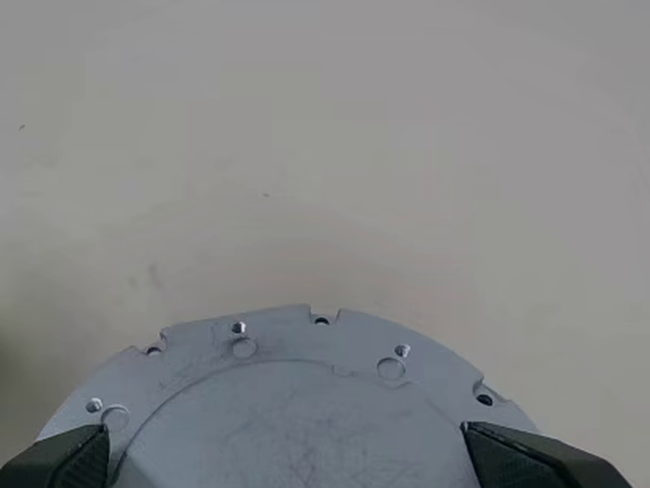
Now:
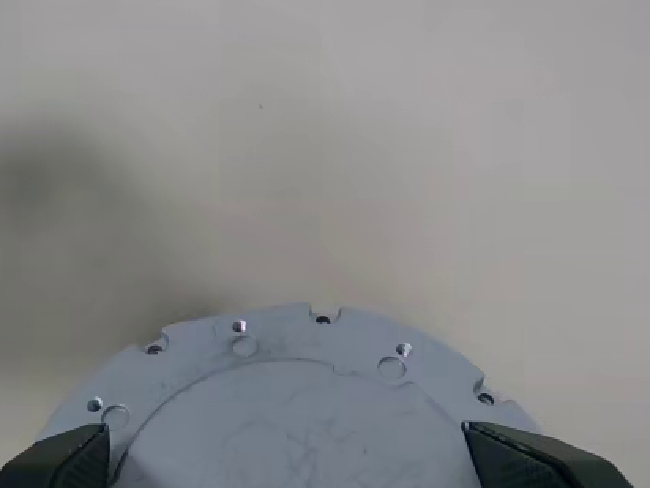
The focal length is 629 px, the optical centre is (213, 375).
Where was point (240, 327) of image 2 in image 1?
moved
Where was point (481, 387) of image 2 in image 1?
on the gripper
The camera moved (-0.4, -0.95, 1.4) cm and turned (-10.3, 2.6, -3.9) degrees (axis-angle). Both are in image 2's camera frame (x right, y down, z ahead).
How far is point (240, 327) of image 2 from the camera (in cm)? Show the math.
Match in image 1: it moved, so can't triangulate
Depth by eye: about 10.9 cm
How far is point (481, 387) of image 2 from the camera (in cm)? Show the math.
Match in image 1: it moves with the camera, so can't triangulate
Depth by eye: about 10.4 cm
